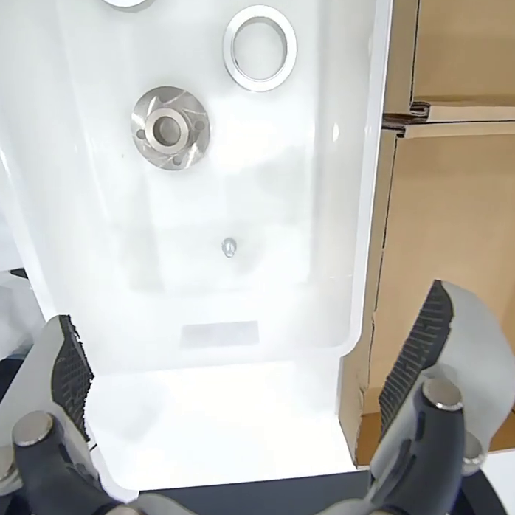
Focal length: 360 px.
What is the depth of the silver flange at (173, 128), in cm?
25.8
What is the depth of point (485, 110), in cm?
20.3
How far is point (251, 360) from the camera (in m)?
0.25
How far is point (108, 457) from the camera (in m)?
0.43
